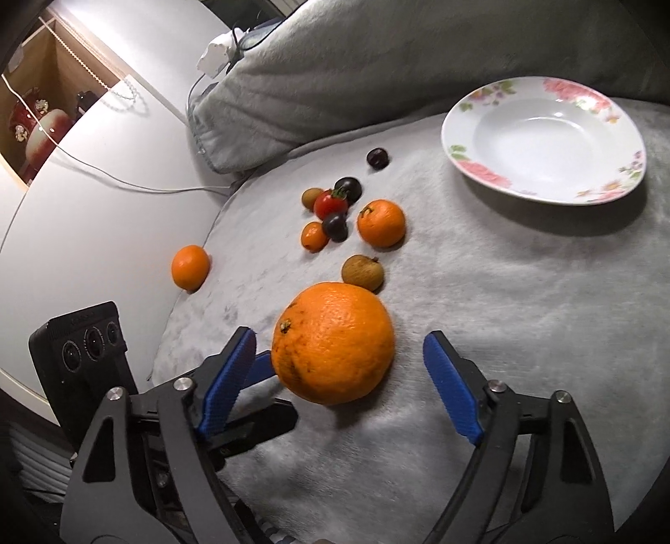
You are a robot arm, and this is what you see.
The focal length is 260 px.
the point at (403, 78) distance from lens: 22.5 cm.
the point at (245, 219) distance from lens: 39.1 cm.
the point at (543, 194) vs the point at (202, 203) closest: The point at (543, 194).
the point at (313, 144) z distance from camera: 37.6 cm.
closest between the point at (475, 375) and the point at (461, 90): The point at (475, 375).
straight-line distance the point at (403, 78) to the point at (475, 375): 28.9 cm.
